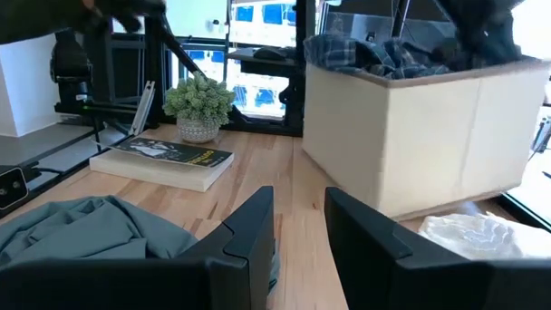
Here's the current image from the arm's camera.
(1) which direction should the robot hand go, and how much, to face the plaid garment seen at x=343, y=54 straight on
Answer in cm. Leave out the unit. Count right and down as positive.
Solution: 9.4, -3.4
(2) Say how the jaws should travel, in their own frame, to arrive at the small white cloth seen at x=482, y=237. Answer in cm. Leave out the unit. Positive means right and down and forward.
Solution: 22.6, 15.3, 17.6
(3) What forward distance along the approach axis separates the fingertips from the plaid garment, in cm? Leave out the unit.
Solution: 36.5
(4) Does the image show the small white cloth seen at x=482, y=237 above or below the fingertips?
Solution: below
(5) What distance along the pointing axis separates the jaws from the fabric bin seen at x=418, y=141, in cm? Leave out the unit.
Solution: 26.2
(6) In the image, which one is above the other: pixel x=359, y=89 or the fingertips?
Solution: pixel x=359, y=89
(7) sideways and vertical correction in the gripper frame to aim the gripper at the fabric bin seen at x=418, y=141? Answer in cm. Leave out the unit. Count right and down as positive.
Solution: 17.7, 6.9
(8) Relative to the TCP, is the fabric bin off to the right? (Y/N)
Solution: Y
